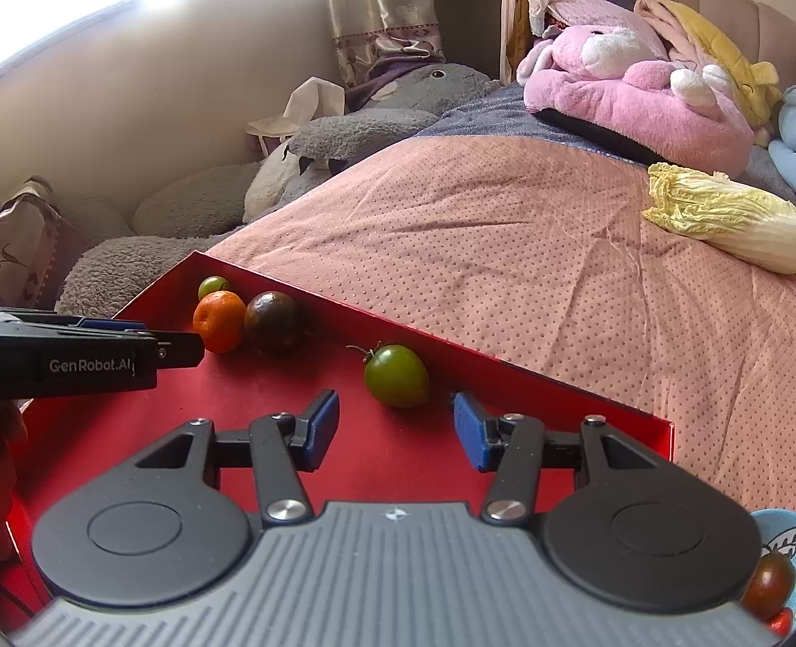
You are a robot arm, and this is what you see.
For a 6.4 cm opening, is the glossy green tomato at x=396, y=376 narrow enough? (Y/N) Y
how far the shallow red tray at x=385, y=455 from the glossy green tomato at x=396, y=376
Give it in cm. Estimated: 4 cm.
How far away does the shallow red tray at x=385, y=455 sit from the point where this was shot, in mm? It's 175 mm away.
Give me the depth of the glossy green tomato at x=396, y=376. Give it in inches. The glossy green tomato at x=396, y=376 sits about 7 in away.
